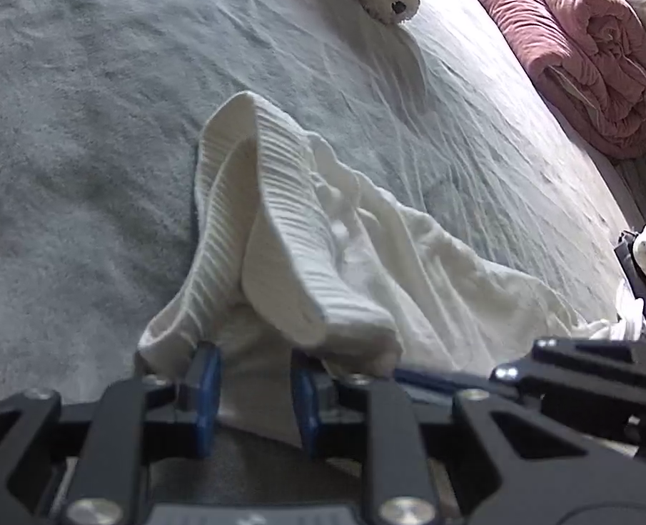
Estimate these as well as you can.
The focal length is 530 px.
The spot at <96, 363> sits 134 millimeters from the camera.
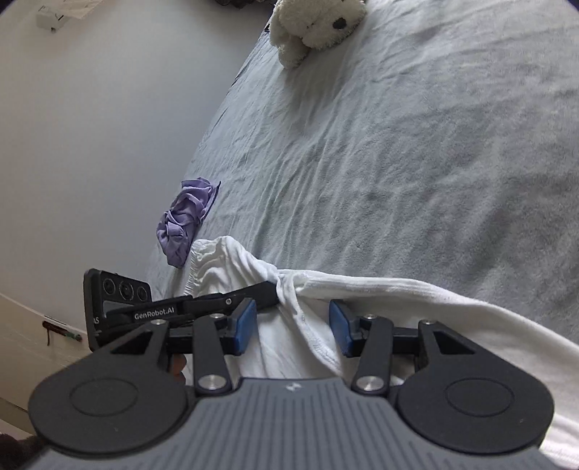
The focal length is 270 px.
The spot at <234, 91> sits 1031 millimeters from the camera.
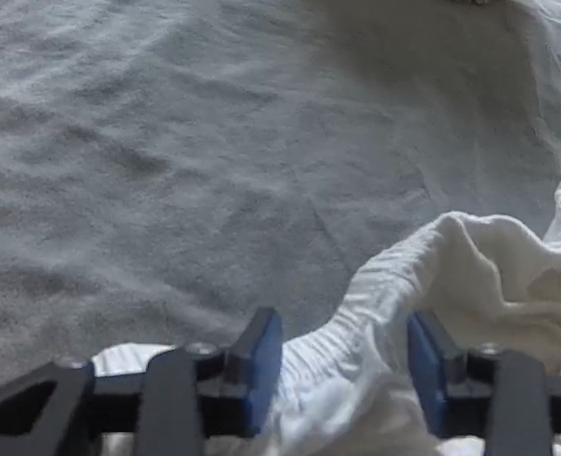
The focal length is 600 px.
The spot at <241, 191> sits 221 millimeters from the camera.
